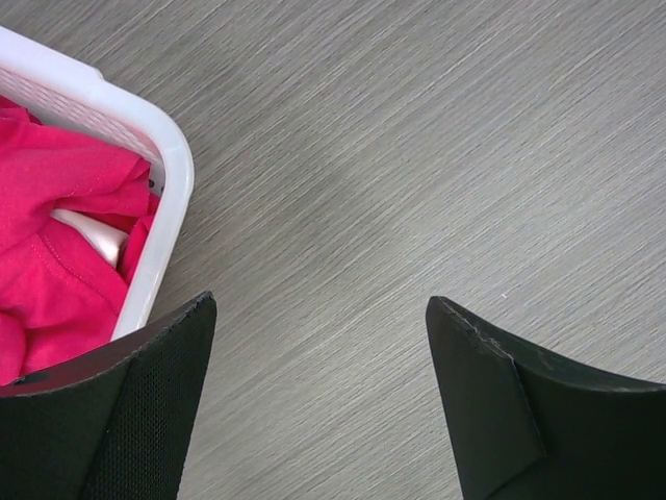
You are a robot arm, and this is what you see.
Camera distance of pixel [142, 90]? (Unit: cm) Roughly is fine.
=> 29 cm.
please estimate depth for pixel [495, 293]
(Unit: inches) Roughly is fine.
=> 12 in.
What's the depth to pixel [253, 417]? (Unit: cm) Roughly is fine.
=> 32 cm.
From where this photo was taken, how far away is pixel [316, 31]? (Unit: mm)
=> 285 mm.
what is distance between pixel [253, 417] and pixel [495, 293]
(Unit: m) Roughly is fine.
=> 0.21 m.
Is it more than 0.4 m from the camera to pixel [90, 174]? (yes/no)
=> No.
